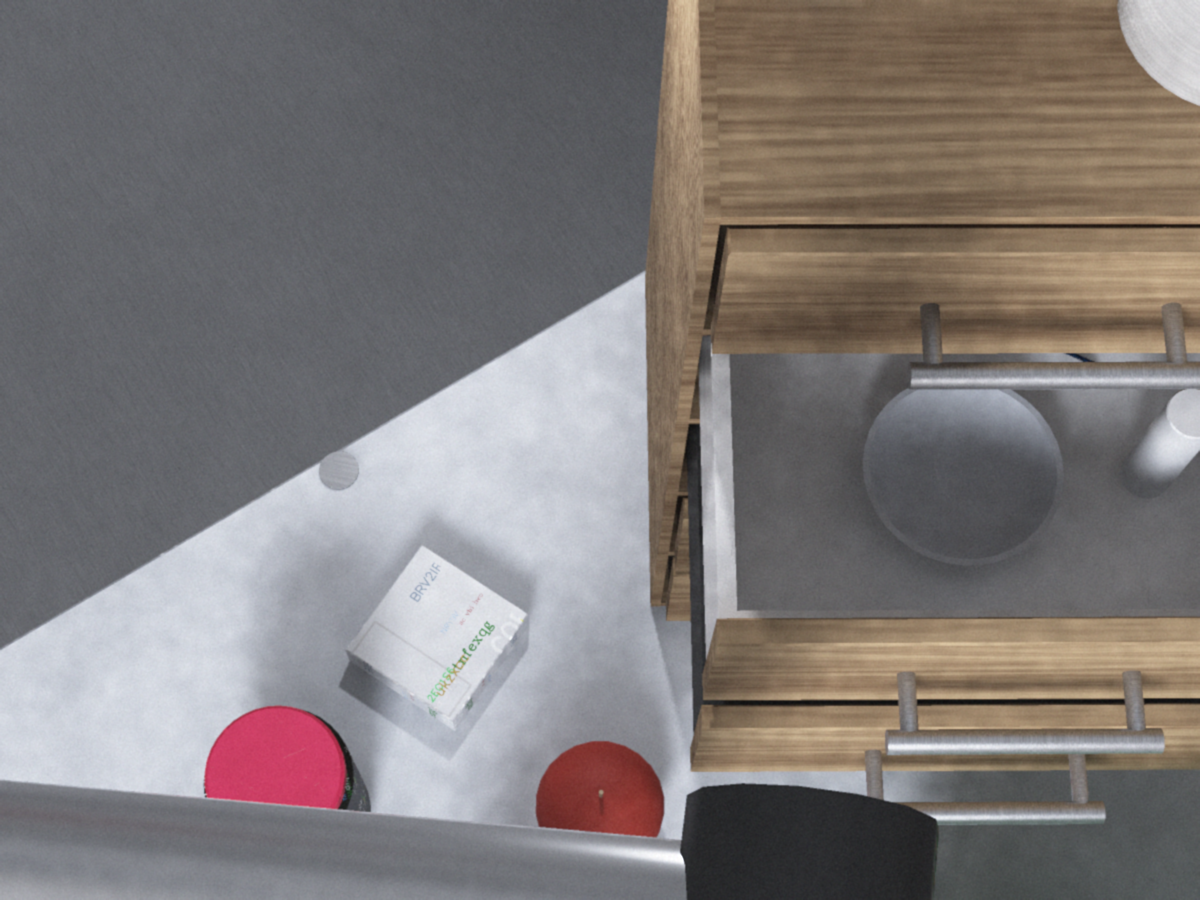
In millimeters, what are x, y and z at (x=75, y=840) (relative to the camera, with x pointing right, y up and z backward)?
(-172, -128, -694)

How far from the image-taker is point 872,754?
1.014m

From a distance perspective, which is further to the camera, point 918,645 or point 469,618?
point 469,618

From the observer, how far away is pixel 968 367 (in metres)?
0.842

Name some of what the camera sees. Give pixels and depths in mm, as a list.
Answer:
- coin (339,470): 1354 mm

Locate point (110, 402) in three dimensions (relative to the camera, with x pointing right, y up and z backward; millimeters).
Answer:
(-486, 47, -2104)

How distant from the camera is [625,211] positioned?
2182 mm

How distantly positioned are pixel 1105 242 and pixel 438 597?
59.4 centimetres

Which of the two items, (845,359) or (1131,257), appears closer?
(1131,257)

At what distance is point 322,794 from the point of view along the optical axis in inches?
45.29

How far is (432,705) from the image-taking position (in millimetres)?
1277

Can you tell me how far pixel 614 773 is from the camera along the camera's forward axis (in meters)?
1.224

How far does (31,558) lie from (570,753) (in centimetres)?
96.9

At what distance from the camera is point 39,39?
7.347 feet

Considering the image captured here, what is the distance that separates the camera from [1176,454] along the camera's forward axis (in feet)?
3.084

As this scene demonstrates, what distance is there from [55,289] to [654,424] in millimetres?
1070

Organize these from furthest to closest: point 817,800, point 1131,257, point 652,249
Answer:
point 652,249 → point 1131,257 → point 817,800

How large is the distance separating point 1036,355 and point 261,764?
47.0 cm
